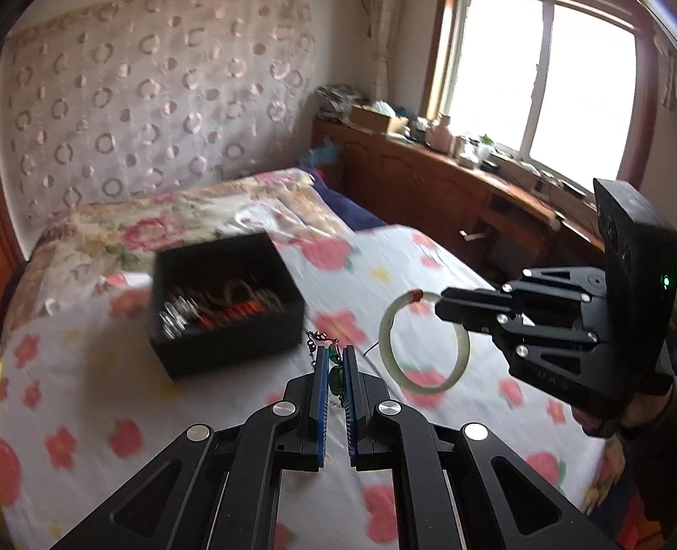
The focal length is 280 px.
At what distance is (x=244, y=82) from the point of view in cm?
151.3

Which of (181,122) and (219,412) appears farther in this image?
(181,122)

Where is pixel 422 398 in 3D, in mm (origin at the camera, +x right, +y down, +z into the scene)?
(76, 110, 223)

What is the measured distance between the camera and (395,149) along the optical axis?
1.508 m

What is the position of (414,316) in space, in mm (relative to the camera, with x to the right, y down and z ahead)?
(87, 47, 306)

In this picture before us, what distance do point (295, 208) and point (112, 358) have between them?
0.959m

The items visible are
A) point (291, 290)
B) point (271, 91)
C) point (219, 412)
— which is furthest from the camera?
point (271, 91)

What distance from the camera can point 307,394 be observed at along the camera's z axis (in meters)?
0.088

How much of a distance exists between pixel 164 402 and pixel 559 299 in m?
0.314

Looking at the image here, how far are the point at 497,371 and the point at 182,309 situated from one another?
1.094 feet

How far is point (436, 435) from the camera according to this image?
0.065 meters

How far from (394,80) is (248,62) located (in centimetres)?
109.8

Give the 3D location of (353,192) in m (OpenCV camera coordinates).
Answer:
(0.107, -0.584, 1.900)

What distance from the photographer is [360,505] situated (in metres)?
0.144

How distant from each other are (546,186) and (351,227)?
44.23 inches

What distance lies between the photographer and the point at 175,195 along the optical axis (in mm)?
1105

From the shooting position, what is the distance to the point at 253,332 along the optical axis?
0.208 meters

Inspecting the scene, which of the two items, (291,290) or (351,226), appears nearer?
(291,290)

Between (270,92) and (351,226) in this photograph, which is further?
(270,92)

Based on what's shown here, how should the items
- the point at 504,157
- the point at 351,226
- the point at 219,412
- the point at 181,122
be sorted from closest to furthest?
the point at 219,412 → the point at 351,226 → the point at 504,157 → the point at 181,122

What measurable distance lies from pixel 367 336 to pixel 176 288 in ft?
0.690

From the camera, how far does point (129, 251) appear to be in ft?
2.399

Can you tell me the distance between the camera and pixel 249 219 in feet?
3.227
